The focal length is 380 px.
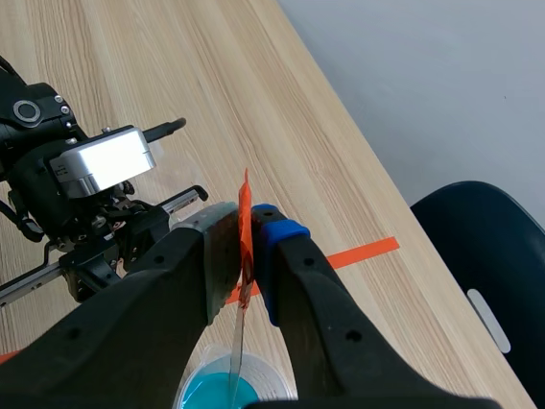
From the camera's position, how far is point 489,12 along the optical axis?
768 mm

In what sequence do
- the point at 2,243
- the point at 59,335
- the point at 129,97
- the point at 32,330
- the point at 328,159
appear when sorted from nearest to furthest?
the point at 59,335
the point at 32,330
the point at 2,243
the point at 129,97
the point at 328,159

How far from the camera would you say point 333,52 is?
0.928 m

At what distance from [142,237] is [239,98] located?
16.30 inches

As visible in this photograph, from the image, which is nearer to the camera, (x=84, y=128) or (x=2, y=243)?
(x=2, y=243)

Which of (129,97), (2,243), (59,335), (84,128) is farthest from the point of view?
(129,97)

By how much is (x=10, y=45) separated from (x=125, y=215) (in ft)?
1.467

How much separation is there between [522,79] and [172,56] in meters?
0.774

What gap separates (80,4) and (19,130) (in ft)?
1.591

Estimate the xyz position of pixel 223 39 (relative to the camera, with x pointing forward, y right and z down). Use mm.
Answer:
(688, -90, -300)

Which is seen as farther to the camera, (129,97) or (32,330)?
(129,97)

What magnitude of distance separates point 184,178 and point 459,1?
69.5cm

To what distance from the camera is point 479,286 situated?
2.000 ft

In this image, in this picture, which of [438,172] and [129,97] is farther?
[438,172]

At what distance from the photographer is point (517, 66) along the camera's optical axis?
0.828 metres

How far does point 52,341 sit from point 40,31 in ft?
2.145

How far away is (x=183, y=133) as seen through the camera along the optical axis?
1.785 ft

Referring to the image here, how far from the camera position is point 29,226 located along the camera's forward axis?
256 mm

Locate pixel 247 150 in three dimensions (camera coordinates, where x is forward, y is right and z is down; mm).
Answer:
(564, -38, -81)

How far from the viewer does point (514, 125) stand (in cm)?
93.4

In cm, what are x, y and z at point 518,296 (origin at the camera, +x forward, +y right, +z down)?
(56.3, 38.1, 14.2)

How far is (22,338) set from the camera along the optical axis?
35.1 cm

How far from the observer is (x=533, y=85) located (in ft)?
2.779
